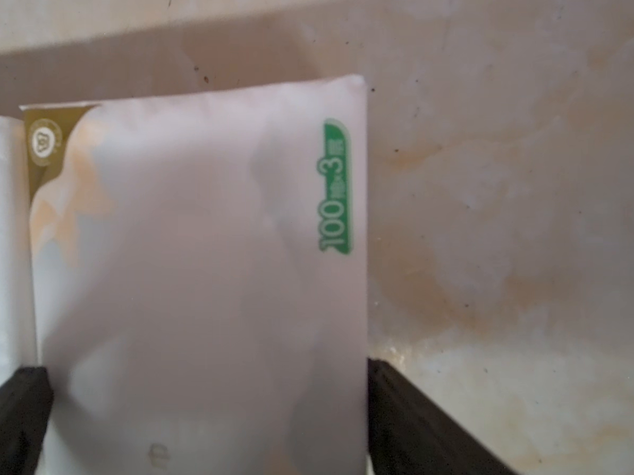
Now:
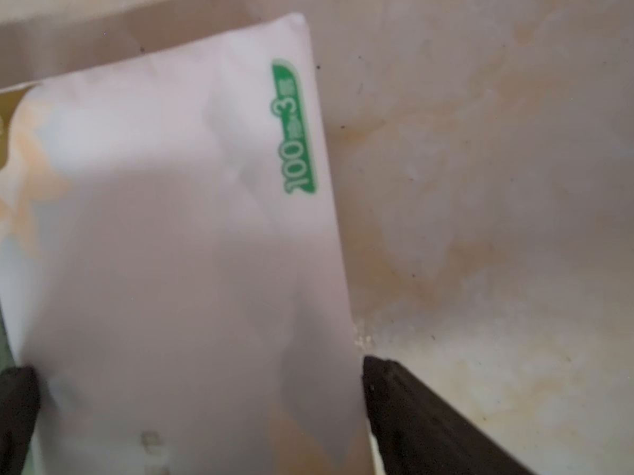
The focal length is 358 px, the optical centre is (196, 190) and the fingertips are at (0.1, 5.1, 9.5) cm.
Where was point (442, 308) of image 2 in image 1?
[496, 340]
